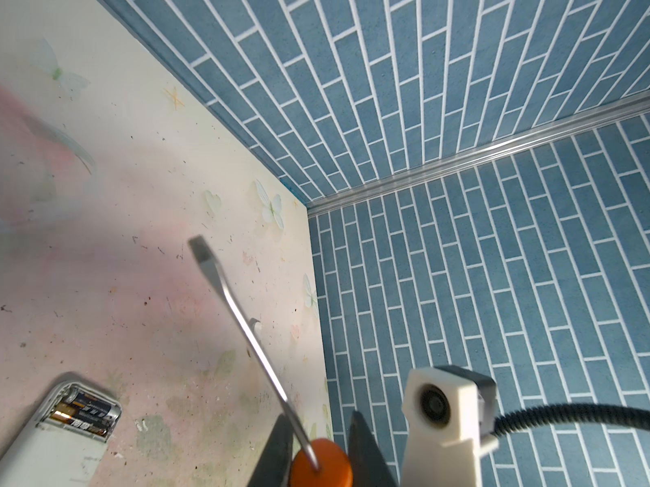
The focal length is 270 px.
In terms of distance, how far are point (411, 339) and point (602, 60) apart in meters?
0.614

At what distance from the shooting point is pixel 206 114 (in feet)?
1.472

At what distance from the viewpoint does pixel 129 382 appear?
23.7 centimetres

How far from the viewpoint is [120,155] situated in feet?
0.944

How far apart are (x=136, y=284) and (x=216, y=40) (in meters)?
0.330

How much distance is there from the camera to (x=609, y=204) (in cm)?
60.7

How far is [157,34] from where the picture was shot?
38.1cm

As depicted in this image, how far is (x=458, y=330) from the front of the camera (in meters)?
0.647

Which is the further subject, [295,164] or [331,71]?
[295,164]

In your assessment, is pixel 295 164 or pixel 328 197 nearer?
pixel 295 164

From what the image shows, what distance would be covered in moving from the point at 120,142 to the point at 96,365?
0.689 ft

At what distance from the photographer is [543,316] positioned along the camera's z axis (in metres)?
0.595

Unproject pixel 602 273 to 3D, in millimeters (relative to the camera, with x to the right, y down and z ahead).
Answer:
(577, 60, 579)

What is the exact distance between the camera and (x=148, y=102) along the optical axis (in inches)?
13.41

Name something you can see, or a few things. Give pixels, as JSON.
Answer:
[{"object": "screwdriver", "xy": [243, 320]}]

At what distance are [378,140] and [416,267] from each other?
0.311 meters

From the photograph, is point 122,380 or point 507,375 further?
point 507,375

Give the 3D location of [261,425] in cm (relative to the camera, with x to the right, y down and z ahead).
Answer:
(-9.6, 25.7, 39.2)
